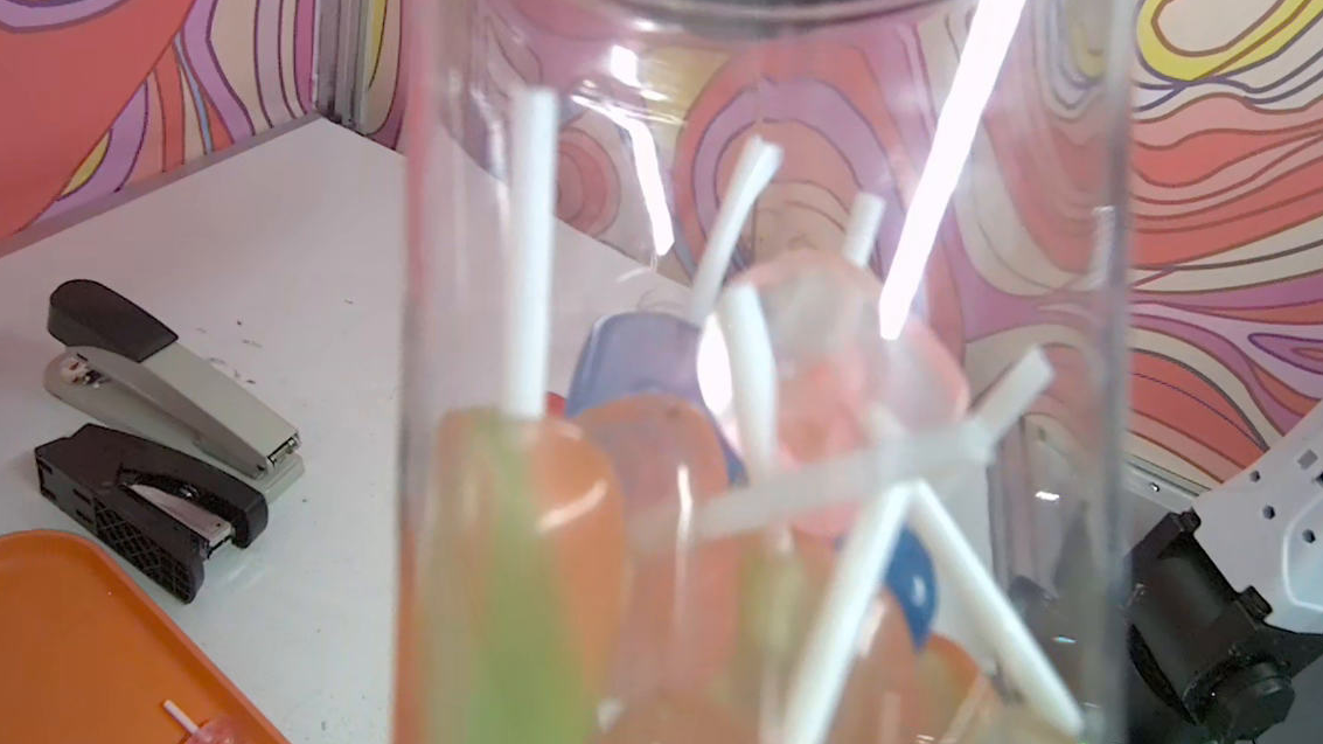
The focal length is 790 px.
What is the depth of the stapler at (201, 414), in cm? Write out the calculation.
Actual size ≈ 15.2 cm
Edges: (48, 321), (299, 474)
Size in the image = √((299 − 48)² + (474 − 321)²) = 294 px
Depth = focal length × actual size / size in the image = 790 × 15.2 / 294 = 40.8 cm
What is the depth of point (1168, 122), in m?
0.613
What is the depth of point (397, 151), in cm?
75.9
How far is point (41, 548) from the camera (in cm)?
36.8
